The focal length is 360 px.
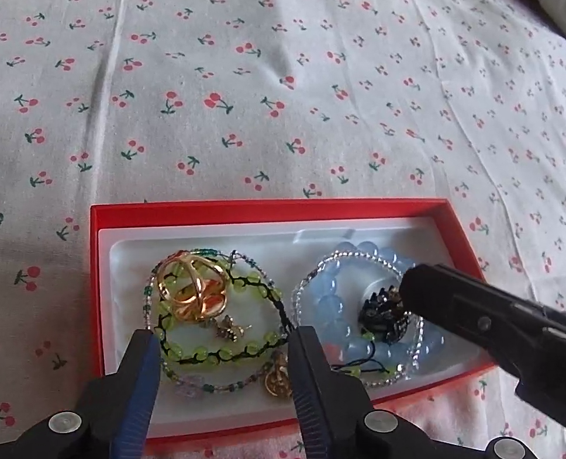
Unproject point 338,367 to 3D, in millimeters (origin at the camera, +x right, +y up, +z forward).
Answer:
(23, -55, 165)

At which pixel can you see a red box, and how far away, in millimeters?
[110,214], 159 millimeters

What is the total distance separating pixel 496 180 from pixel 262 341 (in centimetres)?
26.8

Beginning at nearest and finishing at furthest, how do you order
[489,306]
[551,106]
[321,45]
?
1. [489,306]
2. [321,45]
3. [551,106]

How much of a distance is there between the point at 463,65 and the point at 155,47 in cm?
31.2

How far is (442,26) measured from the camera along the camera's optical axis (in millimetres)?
419

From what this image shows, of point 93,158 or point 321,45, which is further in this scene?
point 321,45

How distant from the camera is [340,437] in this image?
3.06 inches

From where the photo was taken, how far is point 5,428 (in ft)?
0.45

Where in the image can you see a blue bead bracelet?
(330, 308)

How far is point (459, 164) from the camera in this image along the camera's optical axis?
32.4cm

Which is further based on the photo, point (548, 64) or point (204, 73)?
point (548, 64)

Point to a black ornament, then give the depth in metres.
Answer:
[383, 317], 0.183 metres

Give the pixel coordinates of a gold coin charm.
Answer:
(278, 382)

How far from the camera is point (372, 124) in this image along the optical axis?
1.005ft

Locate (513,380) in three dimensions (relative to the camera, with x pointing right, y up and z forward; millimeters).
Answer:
(150, -95, 234)

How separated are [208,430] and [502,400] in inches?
7.45

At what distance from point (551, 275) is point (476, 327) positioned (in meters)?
0.23

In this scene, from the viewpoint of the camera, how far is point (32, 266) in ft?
0.59

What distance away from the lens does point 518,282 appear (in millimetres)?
279

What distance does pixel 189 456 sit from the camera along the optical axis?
6.51 inches

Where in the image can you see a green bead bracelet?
(221, 352)
